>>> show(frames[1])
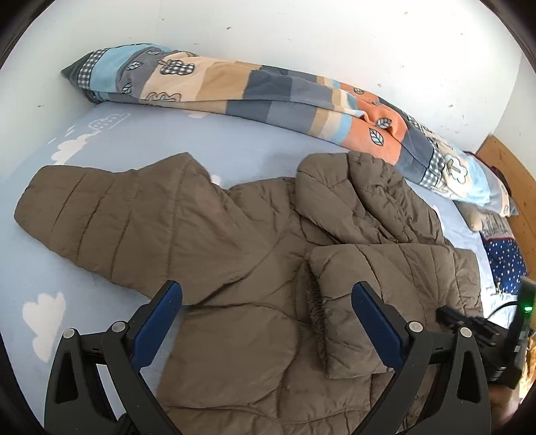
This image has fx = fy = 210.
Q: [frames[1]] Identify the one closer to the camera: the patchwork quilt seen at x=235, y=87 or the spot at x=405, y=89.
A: For the patchwork quilt seen at x=235, y=87 versus the spot at x=405, y=89, closer to the camera is the patchwork quilt seen at x=235, y=87.
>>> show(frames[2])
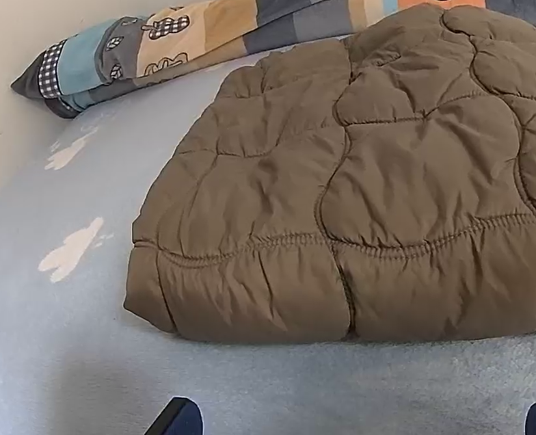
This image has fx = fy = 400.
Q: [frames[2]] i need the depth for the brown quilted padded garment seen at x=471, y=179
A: The camera sees the brown quilted padded garment seen at x=471, y=179 at a depth of 6.5 in.
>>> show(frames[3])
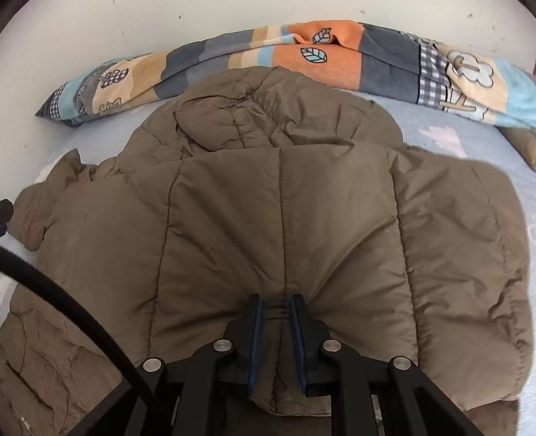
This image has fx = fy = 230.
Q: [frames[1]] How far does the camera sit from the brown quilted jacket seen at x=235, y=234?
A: The brown quilted jacket seen at x=235, y=234 lies at roughly 7.9 in from the camera.
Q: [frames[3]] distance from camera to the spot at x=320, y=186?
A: The spot at x=320, y=186 is at a depth of 5.0 in.
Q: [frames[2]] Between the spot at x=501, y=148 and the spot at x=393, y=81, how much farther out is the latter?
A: The spot at x=393, y=81 sits deeper in the scene than the spot at x=501, y=148, by 3.3 in.
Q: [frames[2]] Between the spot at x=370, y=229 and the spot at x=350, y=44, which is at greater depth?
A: Comparing the spot at x=370, y=229 with the spot at x=350, y=44, the object at greater depth is the spot at x=350, y=44.
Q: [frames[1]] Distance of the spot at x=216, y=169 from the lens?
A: The camera's distance to the spot at x=216, y=169 comes out to 13.4 in.
